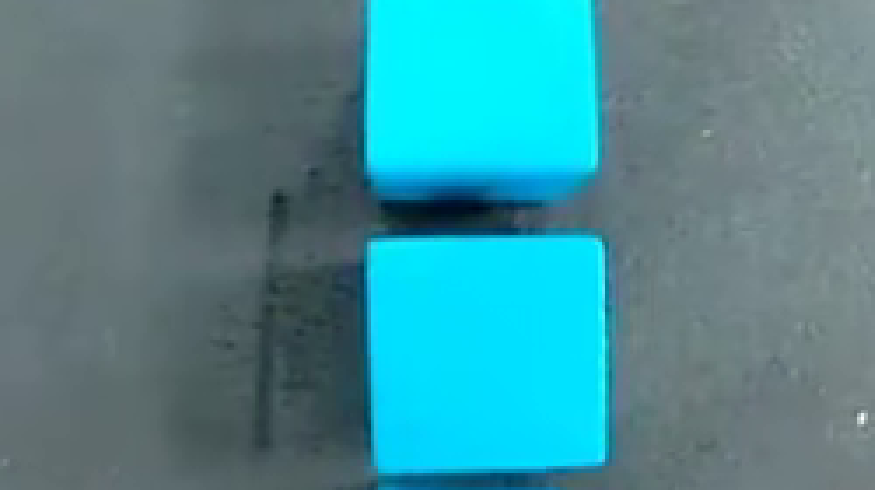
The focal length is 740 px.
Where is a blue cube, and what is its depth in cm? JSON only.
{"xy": [477, 43], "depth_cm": 9.2}
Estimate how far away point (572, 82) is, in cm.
9.3
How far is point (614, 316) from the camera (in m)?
0.124
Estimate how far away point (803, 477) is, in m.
0.126
